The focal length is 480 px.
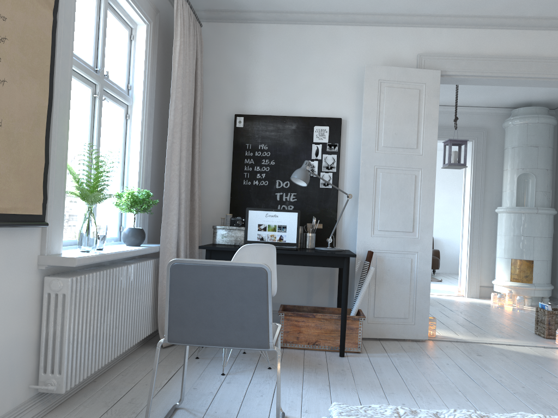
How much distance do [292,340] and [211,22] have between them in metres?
2.89

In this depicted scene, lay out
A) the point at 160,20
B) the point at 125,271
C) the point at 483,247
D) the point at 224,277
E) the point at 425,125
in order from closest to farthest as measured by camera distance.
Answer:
1. the point at 224,277
2. the point at 125,271
3. the point at 160,20
4. the point at 425,125
5. the point at 483,247

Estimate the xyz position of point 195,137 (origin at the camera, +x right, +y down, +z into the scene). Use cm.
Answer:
(-70, -67, 406)

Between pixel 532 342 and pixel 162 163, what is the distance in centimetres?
359

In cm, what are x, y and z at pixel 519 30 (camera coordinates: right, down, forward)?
(210, -163, 421)

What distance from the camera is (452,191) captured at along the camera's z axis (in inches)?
437

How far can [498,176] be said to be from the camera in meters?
7.16

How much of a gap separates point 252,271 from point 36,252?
106 centimetres

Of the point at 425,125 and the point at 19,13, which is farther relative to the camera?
the point at 425,125

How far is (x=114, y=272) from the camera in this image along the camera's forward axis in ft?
9.15

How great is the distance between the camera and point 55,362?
2.26 m

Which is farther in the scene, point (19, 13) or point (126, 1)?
point (126, 1)

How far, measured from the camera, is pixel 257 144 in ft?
14.1

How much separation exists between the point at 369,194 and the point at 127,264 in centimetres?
209

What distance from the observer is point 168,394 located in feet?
8.60

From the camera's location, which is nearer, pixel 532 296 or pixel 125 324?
pixel 125 324

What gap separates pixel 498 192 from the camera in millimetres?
7156

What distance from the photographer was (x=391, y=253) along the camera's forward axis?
413 cm

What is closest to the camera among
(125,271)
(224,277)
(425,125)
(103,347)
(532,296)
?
(224,277)

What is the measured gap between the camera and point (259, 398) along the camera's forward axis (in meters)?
2.63

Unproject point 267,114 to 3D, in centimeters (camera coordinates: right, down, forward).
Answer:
(-10, -93, 434)

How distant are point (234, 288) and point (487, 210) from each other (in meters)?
6.18

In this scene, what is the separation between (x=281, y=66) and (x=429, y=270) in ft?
7.28
